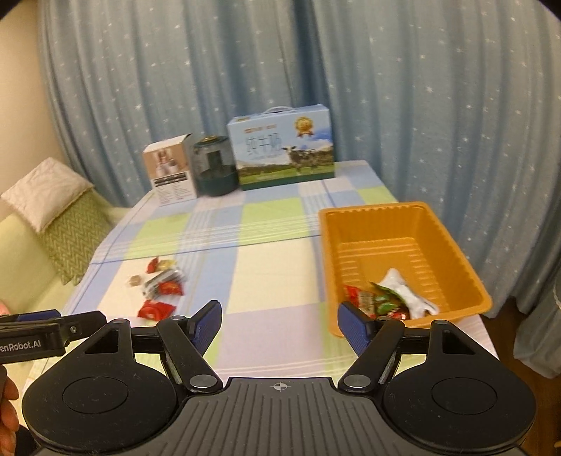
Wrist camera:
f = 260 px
Is the orange tray located at (445,252) more remote from the camera than the spot at (495,247)?

No

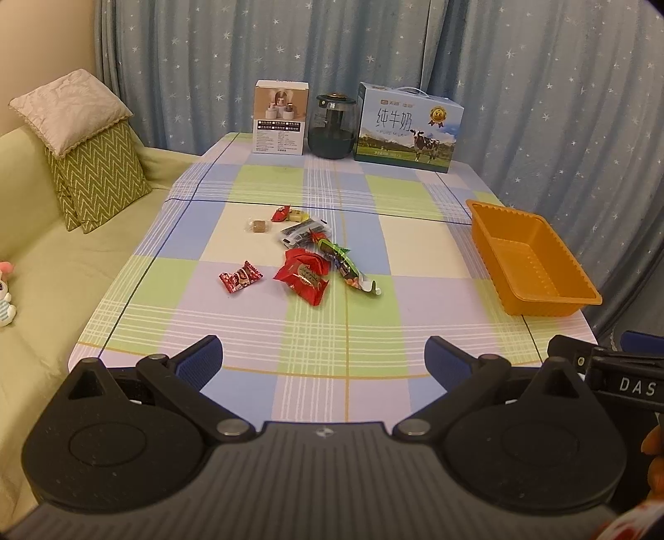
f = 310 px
Is the empty orange tray located at (535,287) more remote from the camera than the white box located at (280,119)?

No

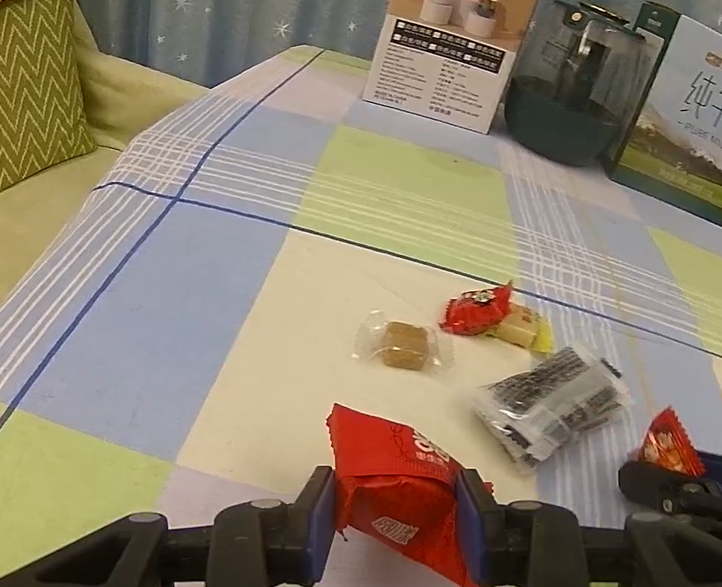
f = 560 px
Is the red plastic snack pouch located at (394,492) more remote from the camera than the spot at (645,250)?

No

